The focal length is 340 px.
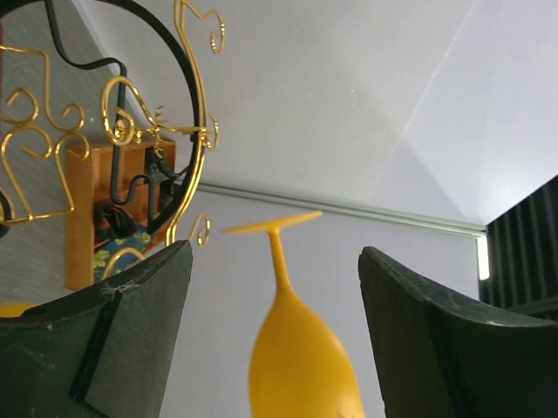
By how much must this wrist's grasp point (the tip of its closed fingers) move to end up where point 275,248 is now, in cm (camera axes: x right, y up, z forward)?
(0.0, -1.1, 10.1)

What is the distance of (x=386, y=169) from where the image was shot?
0.827 m

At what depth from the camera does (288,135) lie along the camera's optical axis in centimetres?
77.4

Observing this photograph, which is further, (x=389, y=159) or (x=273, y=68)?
(x=389, y=159)

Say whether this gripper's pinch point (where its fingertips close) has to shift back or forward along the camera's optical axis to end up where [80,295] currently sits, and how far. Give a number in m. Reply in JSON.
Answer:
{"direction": "back", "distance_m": 0.063}

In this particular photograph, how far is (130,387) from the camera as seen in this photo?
0.089 metres

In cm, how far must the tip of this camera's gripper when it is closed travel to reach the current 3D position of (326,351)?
11.4

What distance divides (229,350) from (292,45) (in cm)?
71.4

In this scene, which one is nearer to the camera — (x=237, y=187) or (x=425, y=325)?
(x=425, y=325)

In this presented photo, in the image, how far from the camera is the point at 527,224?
251.6 cm

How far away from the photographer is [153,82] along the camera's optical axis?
0.687 m

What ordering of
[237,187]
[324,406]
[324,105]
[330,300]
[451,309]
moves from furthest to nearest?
[237,187]
[330,300]
[324,105]
[324,406]
[451,309]

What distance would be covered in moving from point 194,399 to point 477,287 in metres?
0.805

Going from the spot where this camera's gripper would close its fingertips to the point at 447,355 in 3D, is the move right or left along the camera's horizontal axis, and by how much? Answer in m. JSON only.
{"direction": "right", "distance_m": 0.038}

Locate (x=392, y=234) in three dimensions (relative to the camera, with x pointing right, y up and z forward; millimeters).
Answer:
(335, -73, 1005)

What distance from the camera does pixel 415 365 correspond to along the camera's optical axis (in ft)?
0.288

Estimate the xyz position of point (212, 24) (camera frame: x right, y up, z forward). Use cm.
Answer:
(-10.7, 29.8, 54.5)

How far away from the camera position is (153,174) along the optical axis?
2.443 ft

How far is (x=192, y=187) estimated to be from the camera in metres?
0.346

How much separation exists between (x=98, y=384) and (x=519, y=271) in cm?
308.2

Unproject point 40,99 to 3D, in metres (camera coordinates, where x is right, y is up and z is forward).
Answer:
(-0.343, 0.158, 0.485)

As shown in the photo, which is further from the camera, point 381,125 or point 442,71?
point 381,125

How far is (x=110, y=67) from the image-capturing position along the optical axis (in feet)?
2.081

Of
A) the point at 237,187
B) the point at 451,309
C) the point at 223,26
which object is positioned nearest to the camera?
the point at 451,309

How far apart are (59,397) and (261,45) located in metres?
0.591

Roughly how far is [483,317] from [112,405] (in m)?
0.087

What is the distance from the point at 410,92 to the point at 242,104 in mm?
323
